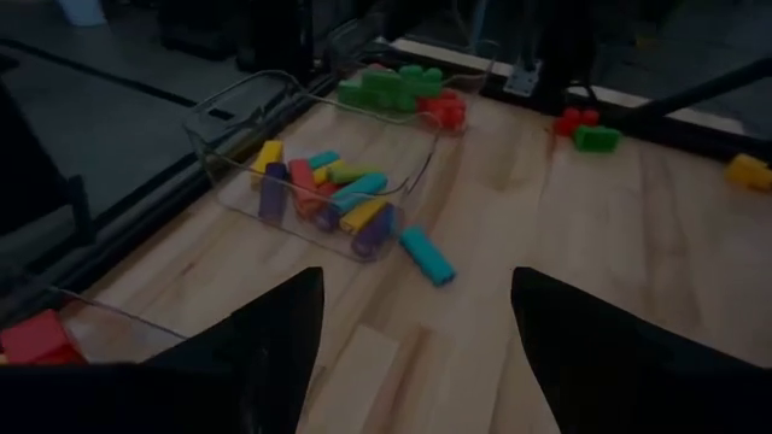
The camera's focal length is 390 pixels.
Query: A person stands in front of the camera, facing it. Which of their hands, right or left, is farther from the red block at (39, 344)?
Result: left
Query: If the gripper always grabs whichever remaining object is closest to the camera, would it grab the blue block at (438, 270) later than the red block at (39, 344)?
Result: yes
Query: From the viewpoint of someone facing the lens, which side is the red block at (39, 344) on when compared to the blue block at (438, 270), right or left?
Result: right
Query: If the camera were focused on the red block at (39, 344), would switching to the blue block at (438, 270) mean focusing nearer?
Result: no
Query: If the arm jogs its gripper a bit to the left in the camera image, does that move it toward or away from the yellow block at (360, 215)?
Result: toward
